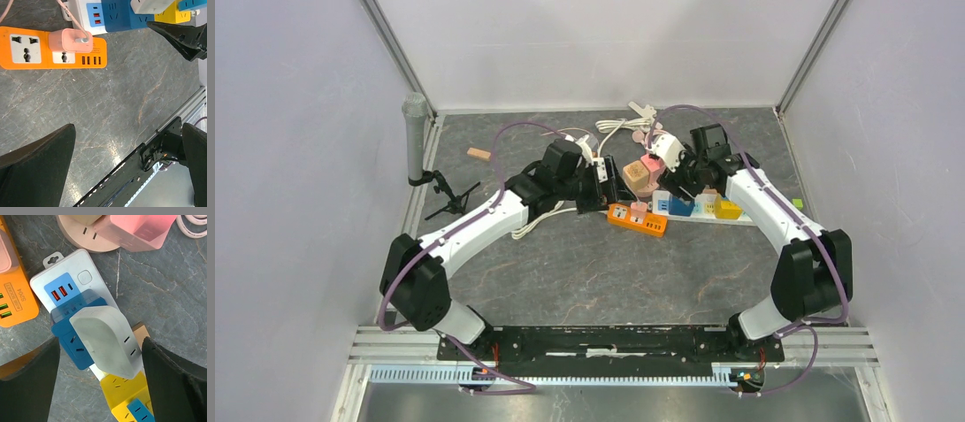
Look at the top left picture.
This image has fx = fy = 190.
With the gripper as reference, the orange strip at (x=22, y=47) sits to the left.
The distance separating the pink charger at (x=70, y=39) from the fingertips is 140 millimeters.
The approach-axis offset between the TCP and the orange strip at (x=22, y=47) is 117 millimeters.
